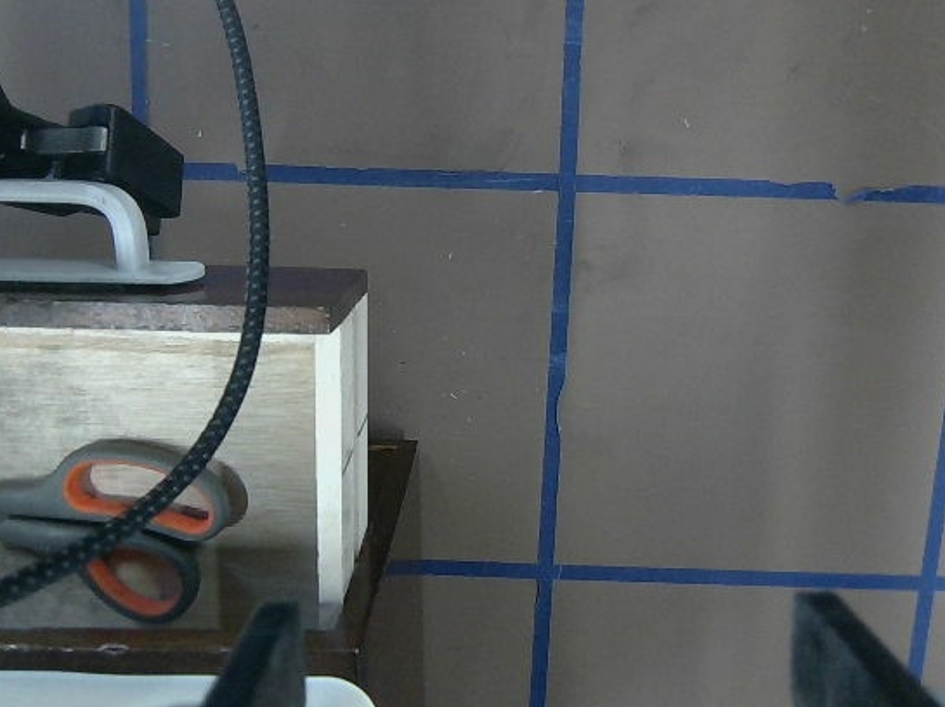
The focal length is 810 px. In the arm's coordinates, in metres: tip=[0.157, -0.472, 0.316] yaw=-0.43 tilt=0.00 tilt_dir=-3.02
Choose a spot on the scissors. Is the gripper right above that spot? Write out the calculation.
Scissors: at (149, 579)
Going straight down, the gripper lands at: (508, 362)
Gap right in the image ~ -0.156 m
Gap up in the image ~ -0.066 m
Image right, in the arm's axes = (cos(yaw), sin(yaw)) = (cos(-0.43), sin(-0.43)) = (0.909, -0.417)
Image up, in the arm's axes = (-sin(yaw), cos(yaw)) = (0.417, 0.909)
Move = gap right * image right + gap up * image up = -0.156 * (0.909, -0.417) + (-0.066) * (0.417, 0.909) = (-0.169, 0.005) m
Goal = tip + move = (0.157, -0.472) + (-0.169, 0.005) = (-0.012, -0.467) m
Length of the move = sqrt((-0.169)**2 + 0.005**2) = 0.169 m
Lined up (within 0.02 m)? 0.169 >= 0.02, so no
